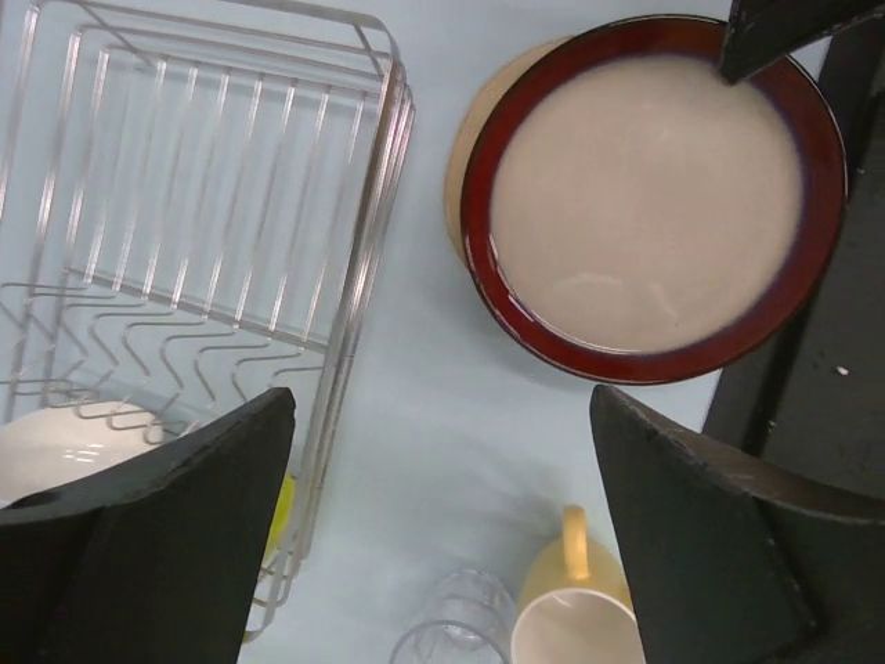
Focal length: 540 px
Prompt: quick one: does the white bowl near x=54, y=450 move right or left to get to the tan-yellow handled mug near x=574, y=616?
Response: right

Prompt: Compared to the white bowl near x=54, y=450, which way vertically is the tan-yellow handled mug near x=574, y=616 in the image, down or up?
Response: down

